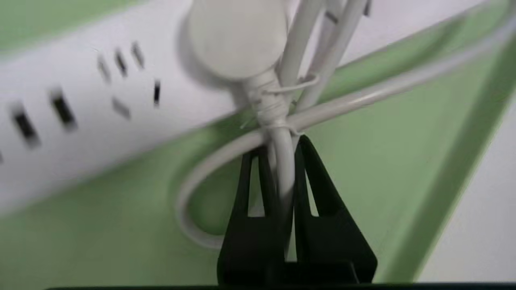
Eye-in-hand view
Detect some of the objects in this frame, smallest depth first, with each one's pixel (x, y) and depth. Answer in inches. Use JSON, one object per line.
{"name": "white power strip", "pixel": [74, 106], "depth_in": 3.4}
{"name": "green tray", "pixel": [400, 164], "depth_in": 5.2}

